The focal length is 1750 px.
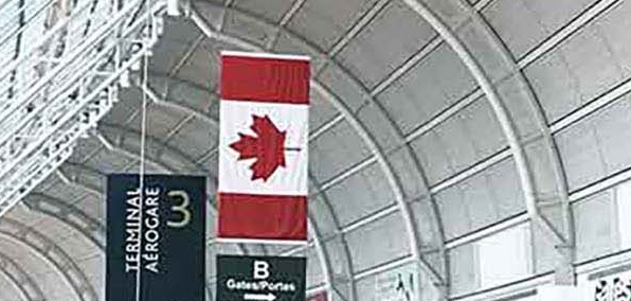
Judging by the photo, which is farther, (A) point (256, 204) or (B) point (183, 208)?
(B) point (183, 208)

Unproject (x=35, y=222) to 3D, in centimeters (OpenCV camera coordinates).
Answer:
(-1243, 320, 7941)

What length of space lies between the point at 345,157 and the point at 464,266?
23.7ft

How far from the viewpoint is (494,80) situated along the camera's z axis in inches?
1499

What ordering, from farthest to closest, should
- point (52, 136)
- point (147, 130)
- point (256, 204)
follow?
point (147, 130)
point (52, 136)
point (256, 204)

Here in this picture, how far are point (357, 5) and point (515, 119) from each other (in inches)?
212

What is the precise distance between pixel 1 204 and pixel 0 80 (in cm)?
2486

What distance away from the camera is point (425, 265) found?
157 feet

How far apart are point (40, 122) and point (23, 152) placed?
102 centimetres

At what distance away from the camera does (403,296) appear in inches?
1989

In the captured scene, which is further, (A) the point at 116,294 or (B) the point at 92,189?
(B) the point at 92,189

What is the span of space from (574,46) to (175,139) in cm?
2797

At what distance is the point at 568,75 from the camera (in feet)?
117

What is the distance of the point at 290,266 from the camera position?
105 ft

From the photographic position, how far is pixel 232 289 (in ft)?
103

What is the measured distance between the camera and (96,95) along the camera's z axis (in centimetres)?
4966

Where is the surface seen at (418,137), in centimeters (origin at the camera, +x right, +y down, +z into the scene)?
(269, -35, 4562)

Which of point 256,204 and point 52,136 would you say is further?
point 52,136

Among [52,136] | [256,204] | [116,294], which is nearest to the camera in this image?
[256,204]

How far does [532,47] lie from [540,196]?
3.98 metres

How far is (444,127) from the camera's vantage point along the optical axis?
4367 centimetres

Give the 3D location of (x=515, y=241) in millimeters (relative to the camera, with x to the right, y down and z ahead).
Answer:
(4822, 2190, 42101)

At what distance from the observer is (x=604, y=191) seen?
36.6 metres
